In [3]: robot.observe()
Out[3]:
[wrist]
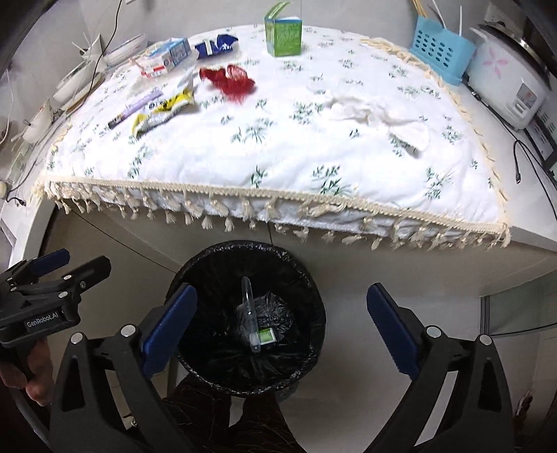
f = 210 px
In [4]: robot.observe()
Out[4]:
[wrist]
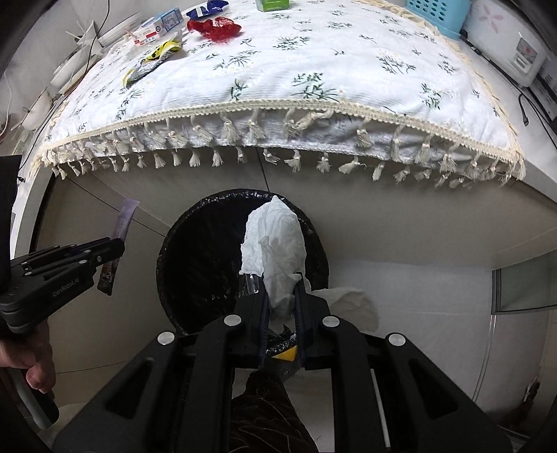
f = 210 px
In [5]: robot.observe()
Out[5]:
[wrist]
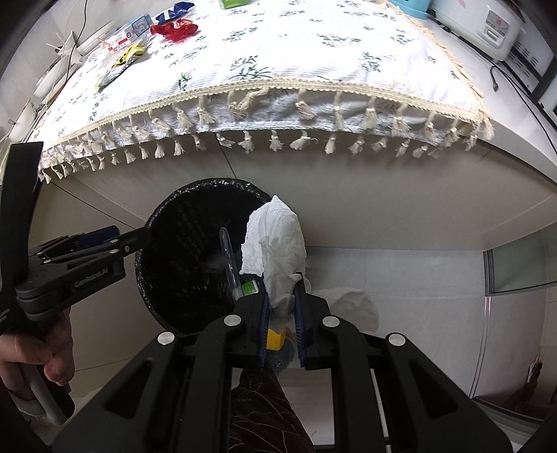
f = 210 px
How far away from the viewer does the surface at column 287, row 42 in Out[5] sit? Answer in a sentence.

Looking through the camera, the surface at column 287, row 42 in Out[5] is about 14.8 centimetres away.

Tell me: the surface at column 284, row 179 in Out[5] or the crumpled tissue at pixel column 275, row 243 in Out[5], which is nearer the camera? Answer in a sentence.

Of the surface at column 284, row 179 in Out[5] and the crumpled tissue at pixel column 275, row 243 in Out[5], the lower depth value goes to the crumpled tissue at pixel column 275, row 243 in Out[5].

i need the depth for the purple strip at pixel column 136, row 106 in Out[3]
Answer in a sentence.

From the lens, the purple strip at pixel column 136, row 106 in Out[3] is about 24.6 centimetres away.

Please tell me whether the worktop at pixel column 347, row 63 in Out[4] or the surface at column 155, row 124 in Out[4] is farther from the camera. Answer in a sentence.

For the worktop at pixel column 347, row 63 in Out[4] versus the surface at column 155, row 124 in Out[4], the deeper object is the surface at column 155, row 124 in Out[4].

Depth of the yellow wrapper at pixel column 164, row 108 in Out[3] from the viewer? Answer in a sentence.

The yellow wrapper at pixel column 164, row 108 in Out[3] is at a depth of 20.5 centimetres.

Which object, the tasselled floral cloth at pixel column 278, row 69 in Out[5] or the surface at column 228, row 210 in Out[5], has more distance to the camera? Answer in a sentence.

Seen from the camera, of the tasselled floral cloth at pixel column 278, row 69 in Out[5] and the surface at column 228, row 210 in Out[5] the further one is the surface at column 228, row 210 in Out[5].

